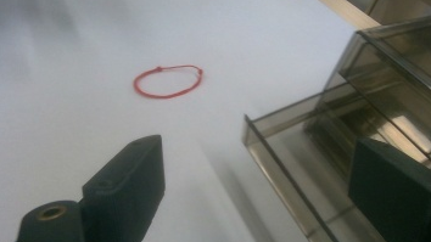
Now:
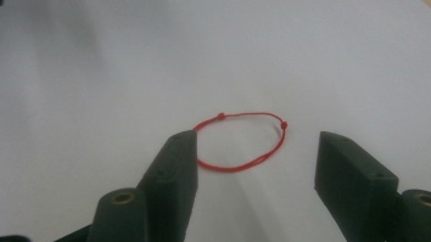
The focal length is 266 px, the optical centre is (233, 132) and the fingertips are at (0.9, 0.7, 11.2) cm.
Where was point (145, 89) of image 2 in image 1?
[107, 54]
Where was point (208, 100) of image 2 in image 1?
[151, 58]
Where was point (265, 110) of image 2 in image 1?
[189, 63]
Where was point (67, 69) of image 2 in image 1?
[53, 43]
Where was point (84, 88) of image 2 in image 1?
[65, 53]
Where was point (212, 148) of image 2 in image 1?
[151, 86]
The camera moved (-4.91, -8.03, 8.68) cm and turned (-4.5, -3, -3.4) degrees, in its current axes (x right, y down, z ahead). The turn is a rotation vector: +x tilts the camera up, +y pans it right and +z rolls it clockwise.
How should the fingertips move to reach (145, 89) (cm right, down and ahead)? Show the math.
Same point in image 1: (107, 54)
Lens distortion: small
Corrected for the turn = (107, 54) rotated by (4.5, 3, 3.4) degrees = (126, 26)
Parallax in y = 26 - 89 = -63 px
Pixels from centre = 26 - 132 = -106 px
Depth = (focal length * move down - pixels from centre * move ahead) / parallax = (266 * (-8.03) - (-106) * 8.68) / (-63) = (-2135.98 - (-920.08)) / (-63) = -1215.9 / (-63) = 19.3 cm
Right of the camera = (x - centre x) * depth / focal length = (145 - 233) * 19.3 / 266 = -6.4 cm
Down from the camera = (y - centre y) * depth / focal length = (89 - 132) * 19.3 / 266 = -3.1 cm
From the fingertips = (right, down, depth) - fingertips = (-6.4, -3.1, 19.3) - (0.9, 0.7, 11.2) = (-7.3, -3.8, 8.1) cm
Between the fingers? no
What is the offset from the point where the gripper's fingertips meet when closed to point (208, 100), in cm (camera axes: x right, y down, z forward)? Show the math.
Same point in image 1: (151, 58)
Lens distortion: small
Corrected for the turn = (151, 58) rotated by (4.5, 3, 3.4) degrees = (169, 32)
Parallax in y = 32 - 100 = -68 px
Pixels from centre = 32 - 132 = -100 px
Depth = (focal length * move down - pixels from centre * move ahead) / parallax = (266 * (-8.03) - (-100) * 8.68) / (-68) = (-2135.98 - (-868)) / (-68) = -1267.98 / (-68) = 18.6 cm
Right of the camera = (x - centre x) * depth / focal length = (208 - 233) * 18.6 / 266 = -1.7 cm
Down from the camera = (y - centre y) * depth / focal length = (100 - 132) * 18.6 / 266 = -2.2 cm
From the fingertips = (right, down, depth) - fingertips = (-1.7, -2.2, 18.6) - (0.9, 0.7, 11.2) = (-2.6, -2.9, 7.4) cm
Between the fingers? no
